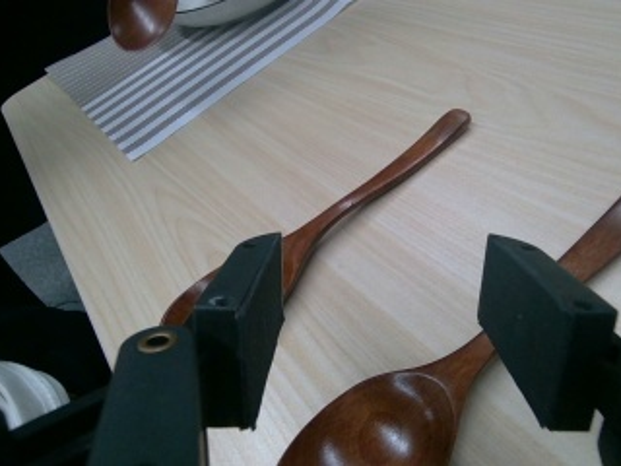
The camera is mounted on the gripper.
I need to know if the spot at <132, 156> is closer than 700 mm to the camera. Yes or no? Yes
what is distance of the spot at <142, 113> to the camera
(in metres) 0.366 m
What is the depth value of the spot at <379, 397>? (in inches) 5.5 in
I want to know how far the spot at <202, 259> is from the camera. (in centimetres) 22.8 cm
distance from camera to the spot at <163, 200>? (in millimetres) 275 mm
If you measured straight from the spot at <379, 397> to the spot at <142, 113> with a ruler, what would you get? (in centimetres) 32.0 cm
